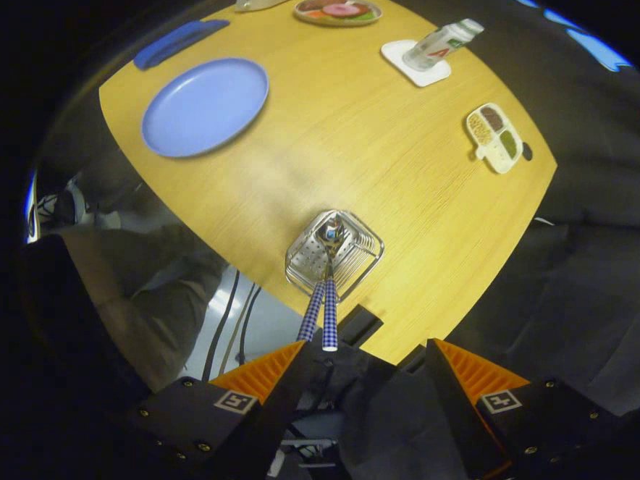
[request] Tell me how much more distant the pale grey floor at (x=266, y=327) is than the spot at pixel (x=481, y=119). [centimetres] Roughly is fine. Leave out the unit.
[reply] 78
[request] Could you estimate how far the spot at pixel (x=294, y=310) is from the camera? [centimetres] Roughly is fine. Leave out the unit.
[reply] 35
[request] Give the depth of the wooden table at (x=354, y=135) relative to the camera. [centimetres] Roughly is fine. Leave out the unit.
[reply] 32
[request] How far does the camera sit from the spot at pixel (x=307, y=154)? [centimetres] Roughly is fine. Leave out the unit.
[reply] 32
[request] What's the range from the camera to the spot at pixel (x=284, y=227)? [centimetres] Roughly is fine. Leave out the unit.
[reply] 33
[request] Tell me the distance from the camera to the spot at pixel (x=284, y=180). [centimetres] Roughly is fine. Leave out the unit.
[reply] 32
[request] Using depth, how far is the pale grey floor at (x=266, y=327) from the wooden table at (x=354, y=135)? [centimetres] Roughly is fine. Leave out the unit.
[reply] 108
